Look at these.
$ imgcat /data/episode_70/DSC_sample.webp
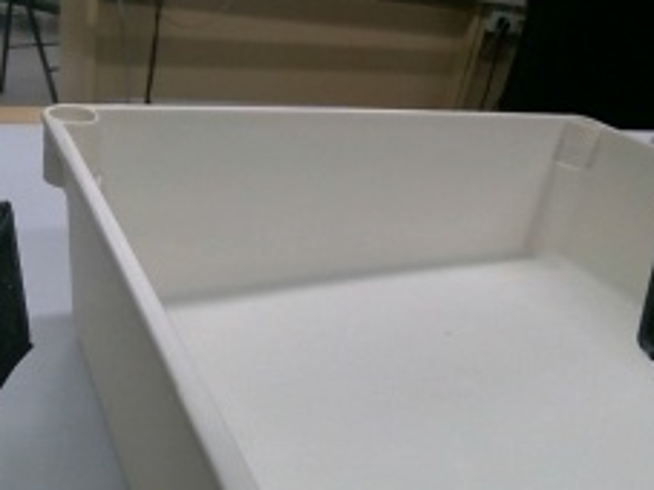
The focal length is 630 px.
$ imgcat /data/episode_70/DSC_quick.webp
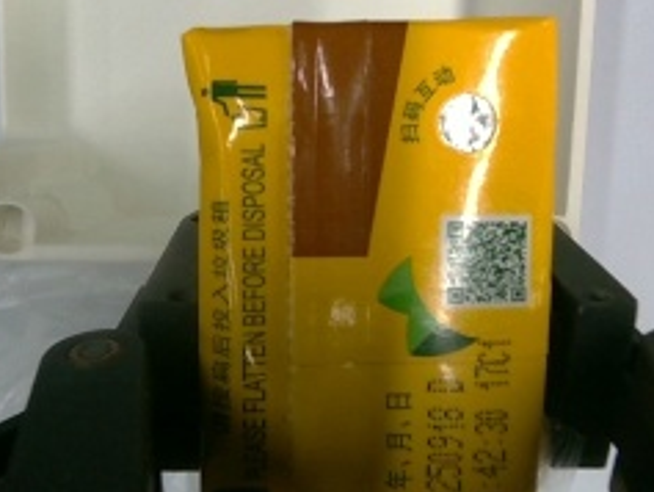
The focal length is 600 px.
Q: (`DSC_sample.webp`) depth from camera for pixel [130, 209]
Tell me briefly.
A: Roughly 9.6 inches.
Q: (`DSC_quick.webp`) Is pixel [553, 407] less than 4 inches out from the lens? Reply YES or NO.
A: YES
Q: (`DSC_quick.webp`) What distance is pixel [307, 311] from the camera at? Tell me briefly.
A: Depth: 2.8 inches.
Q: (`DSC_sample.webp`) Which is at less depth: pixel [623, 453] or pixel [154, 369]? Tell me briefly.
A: Pixel [154, 369], by the look of it.
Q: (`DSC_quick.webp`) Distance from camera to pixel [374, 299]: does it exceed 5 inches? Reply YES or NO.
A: NO
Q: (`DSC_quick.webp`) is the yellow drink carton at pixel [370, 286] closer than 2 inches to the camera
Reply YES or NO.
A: NO
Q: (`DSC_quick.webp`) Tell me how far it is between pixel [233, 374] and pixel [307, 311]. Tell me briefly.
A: Roughly 0.5 inches.
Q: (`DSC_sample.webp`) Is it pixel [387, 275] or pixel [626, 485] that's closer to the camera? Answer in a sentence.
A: The nearer one is pixel [626, 485].
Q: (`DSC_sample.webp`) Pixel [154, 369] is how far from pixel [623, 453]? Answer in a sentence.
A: I'd say 7.7 inches.
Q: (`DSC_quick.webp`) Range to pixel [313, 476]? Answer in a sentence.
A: Pixel [313, 476] sits about 3.0 inches away.
